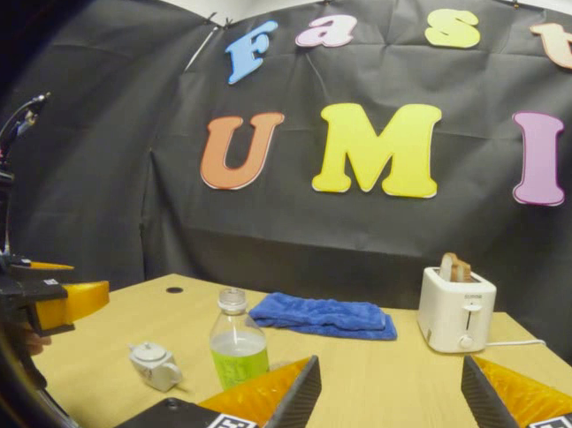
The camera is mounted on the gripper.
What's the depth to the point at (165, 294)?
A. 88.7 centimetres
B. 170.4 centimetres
A. 88.7 centimetres
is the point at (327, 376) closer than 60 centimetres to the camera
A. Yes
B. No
A. Yes
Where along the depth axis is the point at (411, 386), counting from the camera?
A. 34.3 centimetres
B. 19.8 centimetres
A. 34.3 centimetres
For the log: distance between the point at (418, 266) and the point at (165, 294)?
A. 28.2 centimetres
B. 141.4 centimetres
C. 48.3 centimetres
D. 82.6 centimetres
D. 82.6 centimetres
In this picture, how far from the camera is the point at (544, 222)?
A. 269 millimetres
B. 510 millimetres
B. 510 millimetres
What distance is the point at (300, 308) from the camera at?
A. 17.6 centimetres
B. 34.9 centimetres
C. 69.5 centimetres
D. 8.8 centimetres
C. 69.5 centimetres
